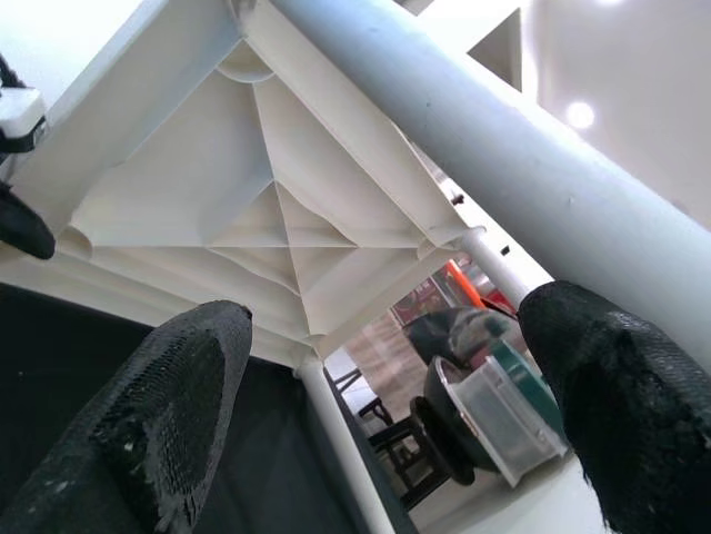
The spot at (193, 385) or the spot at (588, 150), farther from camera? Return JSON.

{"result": "spot at (588, 150)"}

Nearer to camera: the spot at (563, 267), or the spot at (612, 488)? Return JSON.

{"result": "spot at (612, 488)"}

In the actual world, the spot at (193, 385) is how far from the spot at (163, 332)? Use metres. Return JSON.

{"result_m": 0.012}

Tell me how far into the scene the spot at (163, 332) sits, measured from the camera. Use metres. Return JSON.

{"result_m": 0.076}

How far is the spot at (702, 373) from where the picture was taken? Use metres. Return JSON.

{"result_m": 0.062}

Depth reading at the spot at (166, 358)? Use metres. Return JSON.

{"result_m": 0.068}

